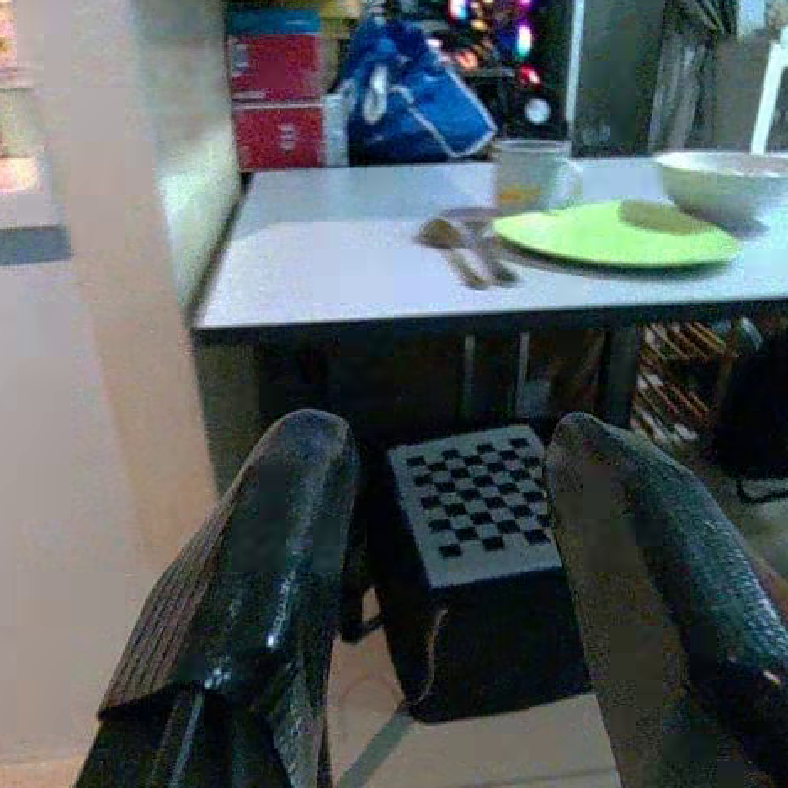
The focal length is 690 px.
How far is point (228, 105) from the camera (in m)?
1.06
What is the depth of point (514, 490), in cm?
107.9
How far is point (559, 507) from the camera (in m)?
0.10
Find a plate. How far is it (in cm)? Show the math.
Pixel: (613, 233)
Edges: (495, 226), (735, 240)
Apparent size = sqrt((735 - 495)**2 + (240 - 226)**2) = 240 px
Actual size ~ 23.4 cm
Distance from the camera = focal length * actual size / apparent size = 690 * 23.4 / 240 = 67.3 cm
